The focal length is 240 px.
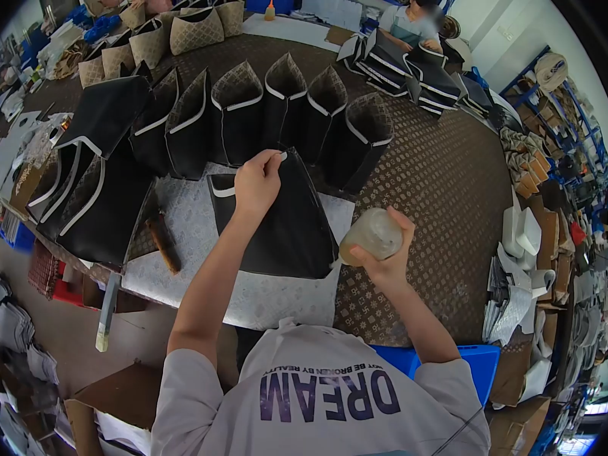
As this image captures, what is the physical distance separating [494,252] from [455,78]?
1302mm

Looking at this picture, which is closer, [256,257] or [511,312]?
[256,257]

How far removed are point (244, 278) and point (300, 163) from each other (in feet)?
1.218

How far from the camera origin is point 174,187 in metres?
0.667

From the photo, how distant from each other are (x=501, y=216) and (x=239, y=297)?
53.92 inches

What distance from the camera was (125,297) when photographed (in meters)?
0.960

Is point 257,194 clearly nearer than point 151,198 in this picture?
Yes

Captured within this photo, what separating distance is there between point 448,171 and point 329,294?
2.680ft

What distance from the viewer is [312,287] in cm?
65.5

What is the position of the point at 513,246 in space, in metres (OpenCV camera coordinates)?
(1.081, 0.083, 0.838)

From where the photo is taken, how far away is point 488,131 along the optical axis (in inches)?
50.11

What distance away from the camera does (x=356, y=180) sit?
2.239 ft

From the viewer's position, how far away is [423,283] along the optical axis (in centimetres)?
73.8

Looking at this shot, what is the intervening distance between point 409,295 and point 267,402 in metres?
0.270

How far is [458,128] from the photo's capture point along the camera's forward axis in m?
1.114

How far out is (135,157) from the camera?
1.707ft

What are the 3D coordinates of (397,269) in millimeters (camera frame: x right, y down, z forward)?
(144, 62, 334)

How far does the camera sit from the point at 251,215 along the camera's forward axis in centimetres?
34.3

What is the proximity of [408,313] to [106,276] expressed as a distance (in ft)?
2.747

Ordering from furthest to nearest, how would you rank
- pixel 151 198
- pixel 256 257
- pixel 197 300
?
pixel 151 198 > pixel 256 257 > pixel 197 300

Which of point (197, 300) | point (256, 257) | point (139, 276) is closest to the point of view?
point (197, 300)

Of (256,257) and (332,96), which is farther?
(332,96)

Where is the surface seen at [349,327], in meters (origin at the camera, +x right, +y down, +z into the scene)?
(0.136, 0.293, 0.640)
